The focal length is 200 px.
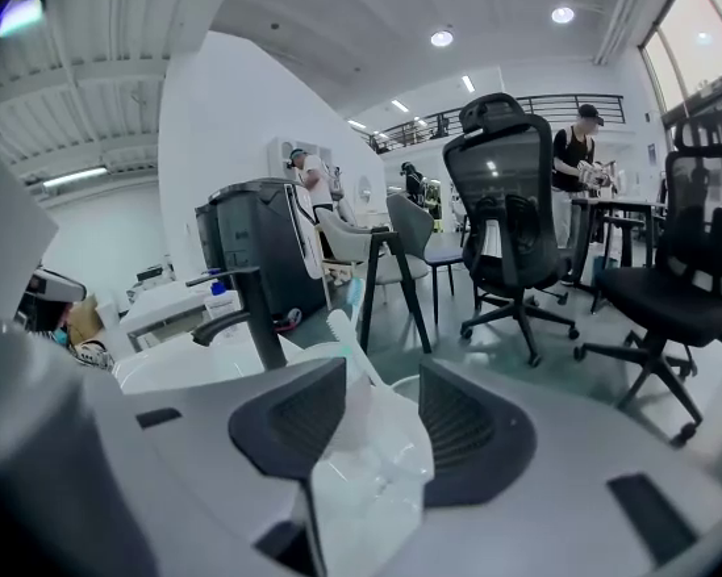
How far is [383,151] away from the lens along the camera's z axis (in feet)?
18.690

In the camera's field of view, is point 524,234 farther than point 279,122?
No

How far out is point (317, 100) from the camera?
2.567 metres

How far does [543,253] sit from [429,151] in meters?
5.706

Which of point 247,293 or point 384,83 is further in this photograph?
point 384,83

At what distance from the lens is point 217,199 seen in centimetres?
114.2

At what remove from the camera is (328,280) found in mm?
1757

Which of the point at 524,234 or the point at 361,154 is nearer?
the point at 524,234

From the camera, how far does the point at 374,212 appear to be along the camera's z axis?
4.023 meters

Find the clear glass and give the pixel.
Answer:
[374, 492]

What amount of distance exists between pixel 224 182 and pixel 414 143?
5314 mm

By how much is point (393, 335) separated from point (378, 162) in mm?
4312

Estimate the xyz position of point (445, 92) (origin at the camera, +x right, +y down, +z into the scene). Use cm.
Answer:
(235.8, -571.4, 383.0)

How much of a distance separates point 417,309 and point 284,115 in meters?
3.282

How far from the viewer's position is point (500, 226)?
2.141 ft

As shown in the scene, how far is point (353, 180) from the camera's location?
3449 mm

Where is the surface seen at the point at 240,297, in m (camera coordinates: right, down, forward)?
(-0.179, 0.017, 0.275)

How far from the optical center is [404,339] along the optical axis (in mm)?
1143
